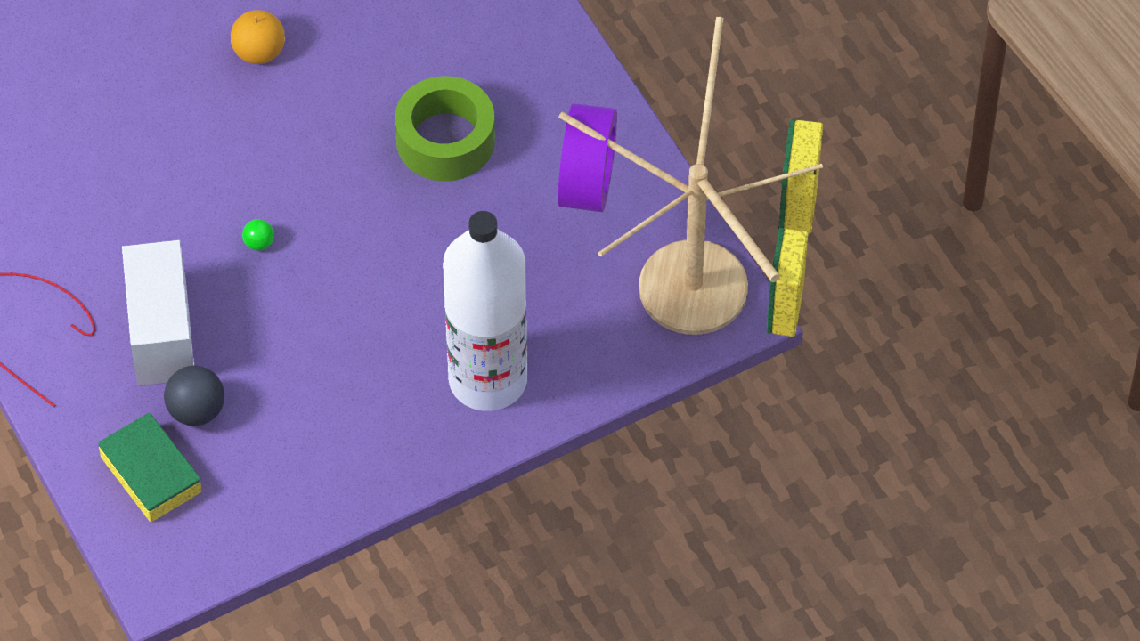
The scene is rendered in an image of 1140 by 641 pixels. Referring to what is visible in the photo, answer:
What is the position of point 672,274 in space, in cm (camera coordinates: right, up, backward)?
(11.6, 5.2, -478.7)

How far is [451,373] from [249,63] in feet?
1.677

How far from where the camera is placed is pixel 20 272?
4805mm

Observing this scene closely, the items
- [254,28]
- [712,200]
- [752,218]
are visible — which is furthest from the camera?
[752,218]

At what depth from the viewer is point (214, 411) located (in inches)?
183.58

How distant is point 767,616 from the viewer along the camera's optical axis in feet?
18.011

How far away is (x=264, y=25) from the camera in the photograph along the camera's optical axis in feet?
16.141

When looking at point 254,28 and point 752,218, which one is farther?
point 752,218

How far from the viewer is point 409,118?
486.0cm

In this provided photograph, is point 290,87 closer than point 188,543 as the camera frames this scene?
No

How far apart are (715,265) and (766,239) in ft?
3.328

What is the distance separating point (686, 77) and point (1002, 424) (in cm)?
70.1

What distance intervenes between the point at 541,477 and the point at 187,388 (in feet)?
3.398

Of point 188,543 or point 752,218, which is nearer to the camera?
point 188,543

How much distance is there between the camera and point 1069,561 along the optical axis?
5533 mm

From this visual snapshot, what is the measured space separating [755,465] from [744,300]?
34.17 inches

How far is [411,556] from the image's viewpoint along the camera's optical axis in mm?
5537

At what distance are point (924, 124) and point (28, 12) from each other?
144.9 cm

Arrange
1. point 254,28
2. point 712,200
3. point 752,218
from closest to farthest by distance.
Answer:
point 712,200 < point 254,28 < point 752,218

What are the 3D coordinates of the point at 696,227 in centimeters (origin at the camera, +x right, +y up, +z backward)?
(13.8, 10.2, -466.6)

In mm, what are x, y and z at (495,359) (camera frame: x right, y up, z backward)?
(-81, -42, -4618)

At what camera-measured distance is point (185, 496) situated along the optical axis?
463.5 centimetres

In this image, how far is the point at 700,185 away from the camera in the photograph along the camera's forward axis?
180.67 inches
